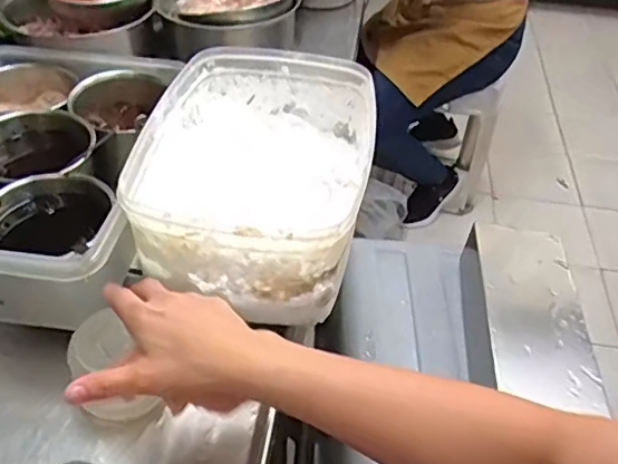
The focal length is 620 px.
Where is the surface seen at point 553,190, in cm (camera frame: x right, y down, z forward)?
(81.0, -13.8, 206.6)

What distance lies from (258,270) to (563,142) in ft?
6.738

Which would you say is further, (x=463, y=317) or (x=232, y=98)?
(x=463, y=317)

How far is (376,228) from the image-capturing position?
174.9cm

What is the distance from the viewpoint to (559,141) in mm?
2303

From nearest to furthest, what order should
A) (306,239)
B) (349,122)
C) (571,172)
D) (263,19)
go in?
(306,239)
(349,122)
(263,19)
(571,172)

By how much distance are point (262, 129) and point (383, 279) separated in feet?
1.067

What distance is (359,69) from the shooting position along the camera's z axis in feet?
2.222

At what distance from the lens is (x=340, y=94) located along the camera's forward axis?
0.704 meters

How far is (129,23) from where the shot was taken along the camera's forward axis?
2.620 feet

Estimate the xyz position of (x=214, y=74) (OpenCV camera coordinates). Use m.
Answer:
(-0.107, -0.179, 0.709)

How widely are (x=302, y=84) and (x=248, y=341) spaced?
0.384 meters

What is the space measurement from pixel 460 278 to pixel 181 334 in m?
0.605

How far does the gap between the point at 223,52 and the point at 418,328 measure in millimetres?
469

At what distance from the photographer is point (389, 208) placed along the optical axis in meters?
1.758

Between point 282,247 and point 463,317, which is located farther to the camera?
point 463,317

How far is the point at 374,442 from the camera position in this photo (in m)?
0.392

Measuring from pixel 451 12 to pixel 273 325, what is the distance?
1.172m

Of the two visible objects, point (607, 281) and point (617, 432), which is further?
point (607, 281)

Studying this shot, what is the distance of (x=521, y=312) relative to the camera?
785 mm

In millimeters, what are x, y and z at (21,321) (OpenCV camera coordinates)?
(-257, 80, 559)

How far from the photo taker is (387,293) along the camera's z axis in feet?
3.050

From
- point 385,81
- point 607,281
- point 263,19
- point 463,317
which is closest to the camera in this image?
point 263,19
